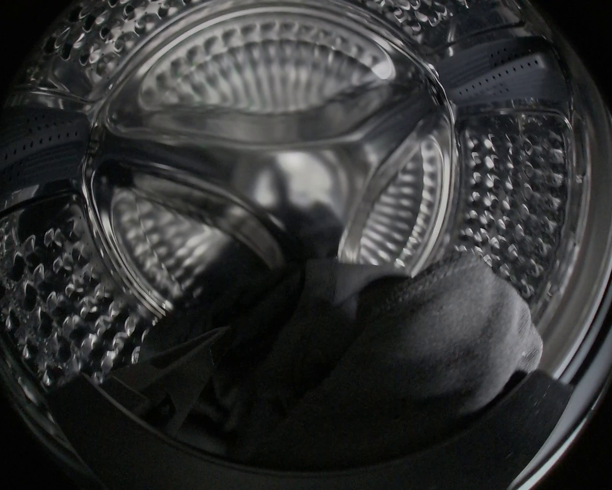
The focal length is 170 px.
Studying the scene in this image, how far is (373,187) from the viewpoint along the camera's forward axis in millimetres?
152

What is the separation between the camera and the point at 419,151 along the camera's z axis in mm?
180

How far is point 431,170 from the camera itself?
20.1cm

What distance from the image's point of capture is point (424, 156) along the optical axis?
18.9 cm

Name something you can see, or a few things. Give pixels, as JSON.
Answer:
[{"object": "steel drum", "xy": [280, 148]}]

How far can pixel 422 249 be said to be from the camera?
0.249 metres

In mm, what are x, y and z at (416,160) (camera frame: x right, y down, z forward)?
(151, -115, 185)

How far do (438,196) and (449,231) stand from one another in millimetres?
62

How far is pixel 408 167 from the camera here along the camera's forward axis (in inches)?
7.25

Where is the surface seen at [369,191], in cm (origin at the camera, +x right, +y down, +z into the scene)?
(6.3, -5.2, 15.1)

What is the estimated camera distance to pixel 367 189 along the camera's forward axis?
0.150 m

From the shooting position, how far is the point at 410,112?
0.481ft
